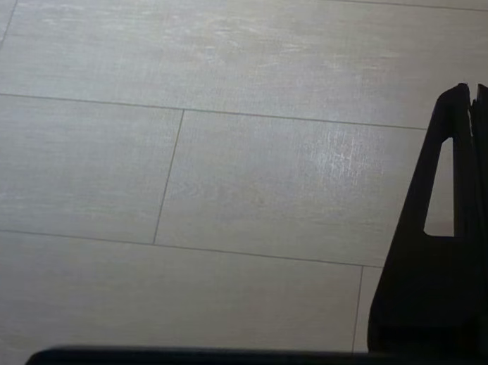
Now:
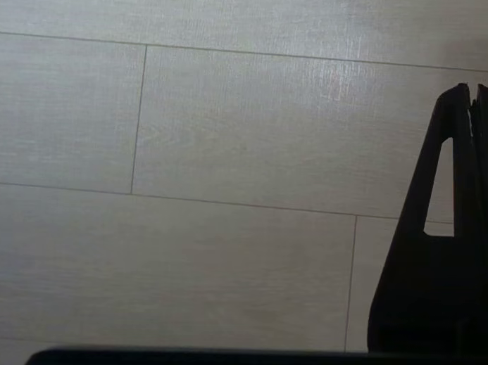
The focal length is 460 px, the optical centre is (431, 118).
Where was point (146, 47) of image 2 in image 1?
[183, 111]
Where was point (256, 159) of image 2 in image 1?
[272, 212]
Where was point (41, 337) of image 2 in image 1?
out of view
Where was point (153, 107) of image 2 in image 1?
[183, 163]
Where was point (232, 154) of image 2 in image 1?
[251, 207]
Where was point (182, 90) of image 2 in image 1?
[210, 149]
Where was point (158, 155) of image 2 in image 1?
[183, 208]
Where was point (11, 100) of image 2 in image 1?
[58, 157]
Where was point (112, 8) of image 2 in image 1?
[158, 78]
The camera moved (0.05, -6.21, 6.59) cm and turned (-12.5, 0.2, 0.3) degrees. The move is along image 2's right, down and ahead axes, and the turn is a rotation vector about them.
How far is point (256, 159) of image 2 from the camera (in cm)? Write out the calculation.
Match in image 1: (272, 212)
Lens distortion: small
Without the rotation = (272, 212) rotated by (12.5, -0.2, -0.3) degrees = (274, 111)
Disparity in y = 111 - 159 = -48 px
Pixels from centre = 111 - 118 = -7 px
Depth = (focal length × move down - pixels from centre × move ahead) / disparity = (460 × (-6.21) - (-7) × 6.59) / (-48) = (-2856.6 - (-46.13)) / (-48) = -2810.47 / (-48) = 58.6 cm
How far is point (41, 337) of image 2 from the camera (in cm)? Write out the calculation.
Match in image 1: out of view, so can't triangulate
Depth ≈ 59.0 cm
